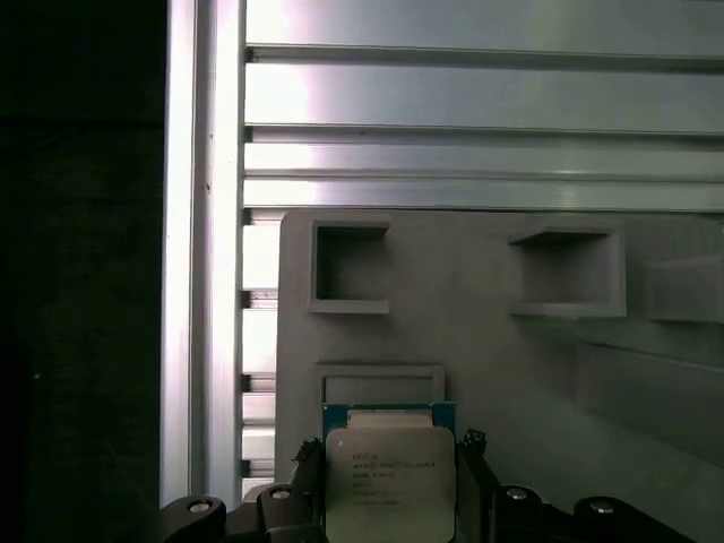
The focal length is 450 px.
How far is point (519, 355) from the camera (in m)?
0.21
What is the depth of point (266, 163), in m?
0.22
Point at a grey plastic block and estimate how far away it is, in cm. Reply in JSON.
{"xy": [574, 260], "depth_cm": 20.3}
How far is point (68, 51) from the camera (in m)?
1.04
